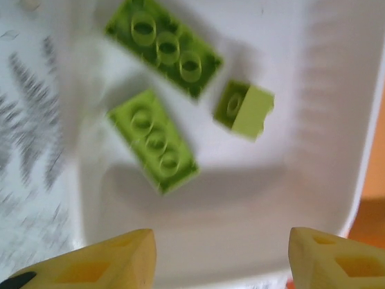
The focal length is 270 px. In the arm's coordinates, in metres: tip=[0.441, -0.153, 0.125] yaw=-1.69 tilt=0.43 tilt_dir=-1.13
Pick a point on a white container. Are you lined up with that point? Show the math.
White container: at (326, 112)
Where the gripper would land: (170, 164)
Gap right in the picture: about 0.101 m
Gap up in the picture: about 0.031 m
Picture right, in the arm's axes = (cos(yaw), sin(yaw)) = (cos(-1.69), sin(-1.69)) = (-0.119, -0.993)
Picture up, in the arm's axes = (-sin(yaw), cos(yaw)) = (0.993, -0.119)
Move = gap right * picture right + gap up * picture up = 0.101 * (-0.119, -0.993) + 0.031 * (0.993, -0.119) = (0.019, -0.104) m
Goal = tip + move = (0.441, -0.153) + (0.019, -0.104) = (0.460, -0.257) m
Distance to move = sqrt(0.019^2 + (-0.104)^2) = 0.106 m
Lined up (within 0.02 m)? 0.106 >= 0.02, so no
